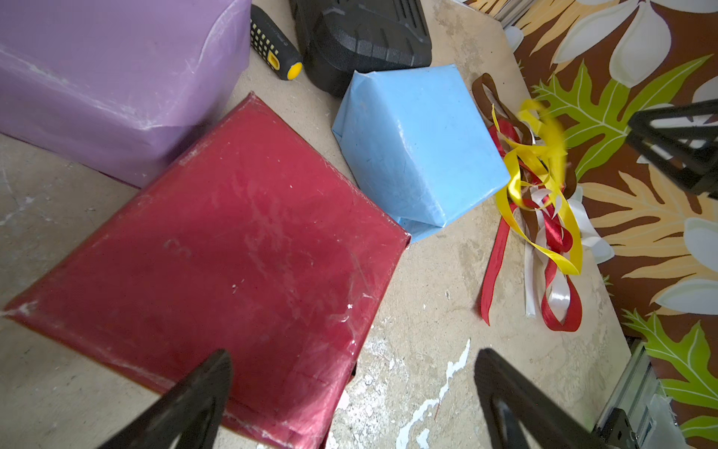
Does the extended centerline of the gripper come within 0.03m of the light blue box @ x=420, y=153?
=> Nope.
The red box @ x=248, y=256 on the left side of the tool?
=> Yep.
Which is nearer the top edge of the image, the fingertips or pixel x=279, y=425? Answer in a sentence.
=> The fingertips are closer to the top edge than pixel x=279, y=425.
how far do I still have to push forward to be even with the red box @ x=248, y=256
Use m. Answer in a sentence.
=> Counting only the direction the gripper points, the red box @ x=248, y=256 is ahead of the jaw tips by 0.042m.
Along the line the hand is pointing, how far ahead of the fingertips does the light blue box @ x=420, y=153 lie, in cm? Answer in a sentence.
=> Looking down the gripper's axis, the fingertips are behind the light blue box @ x=420, y=153 by 14.2cm.
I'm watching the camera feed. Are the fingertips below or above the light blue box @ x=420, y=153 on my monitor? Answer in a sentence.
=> In the picture, the fingertips are below the light blue box @ x=420, y=153.
